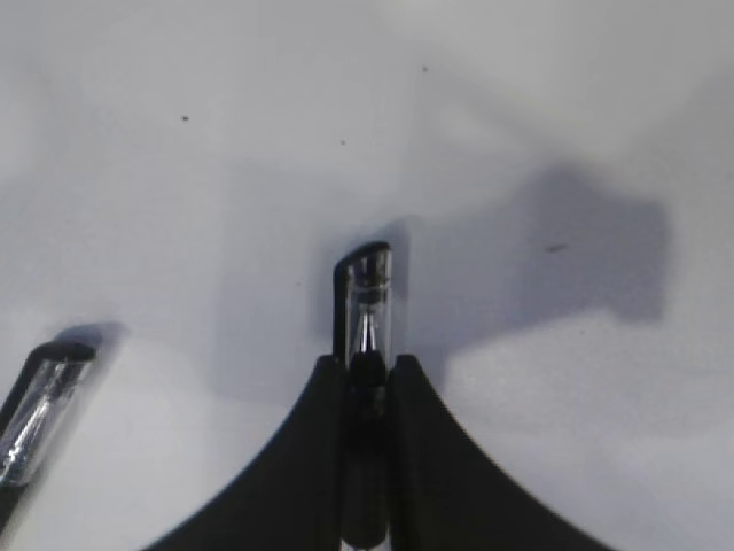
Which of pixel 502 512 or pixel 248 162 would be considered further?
pixel 248 162

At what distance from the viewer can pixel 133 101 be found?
0.383ft

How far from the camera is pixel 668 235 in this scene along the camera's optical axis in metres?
0.118

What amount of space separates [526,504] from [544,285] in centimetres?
6.1

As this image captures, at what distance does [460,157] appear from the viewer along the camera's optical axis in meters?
0.116

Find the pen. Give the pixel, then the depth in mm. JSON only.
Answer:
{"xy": [369, 311], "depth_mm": 117}

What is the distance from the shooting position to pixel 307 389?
9.9cm

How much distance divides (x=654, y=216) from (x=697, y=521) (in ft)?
0.240

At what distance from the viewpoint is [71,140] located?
119 millimetres

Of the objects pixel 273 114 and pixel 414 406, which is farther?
pixel 273 114

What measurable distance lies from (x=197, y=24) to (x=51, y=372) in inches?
3.13

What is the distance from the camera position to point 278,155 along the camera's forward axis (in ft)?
0.386

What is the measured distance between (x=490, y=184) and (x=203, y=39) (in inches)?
2.56

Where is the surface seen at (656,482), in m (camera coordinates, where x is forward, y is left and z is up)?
(0.129, -0.065, -0.052)

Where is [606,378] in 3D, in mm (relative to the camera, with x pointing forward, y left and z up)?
(125, -52, -27)

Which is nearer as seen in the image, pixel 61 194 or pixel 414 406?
pixel 414 406

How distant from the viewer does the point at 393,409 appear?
0.313 feet

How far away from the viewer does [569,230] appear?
11.8 centimetres
